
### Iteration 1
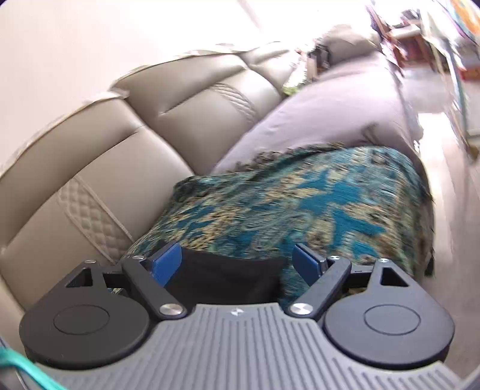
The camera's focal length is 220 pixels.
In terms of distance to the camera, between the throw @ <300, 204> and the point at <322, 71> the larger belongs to the point at <322, 71>.
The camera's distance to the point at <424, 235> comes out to 6.6 inches.
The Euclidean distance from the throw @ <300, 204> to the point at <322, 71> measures 46.2 inches.

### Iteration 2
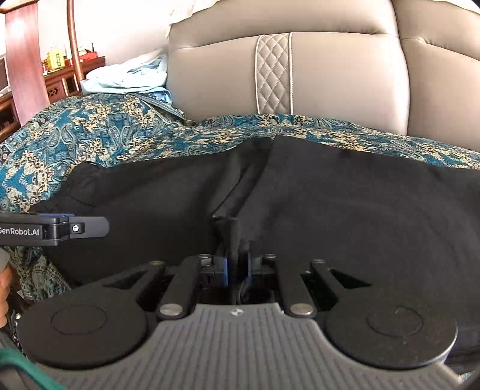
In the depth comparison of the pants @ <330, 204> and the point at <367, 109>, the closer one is the pants @ <330, 204>.
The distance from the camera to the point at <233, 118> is 20.3 inches.
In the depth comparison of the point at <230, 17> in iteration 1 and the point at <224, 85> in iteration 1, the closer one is the point at <224, 85> in iteration 1.
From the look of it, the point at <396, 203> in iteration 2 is 6.8 inches from the camera.
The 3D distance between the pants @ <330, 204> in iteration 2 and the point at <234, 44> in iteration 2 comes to 19.5 inches.
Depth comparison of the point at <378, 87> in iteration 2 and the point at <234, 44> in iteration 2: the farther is the point at <234, 44> in iteration 2.
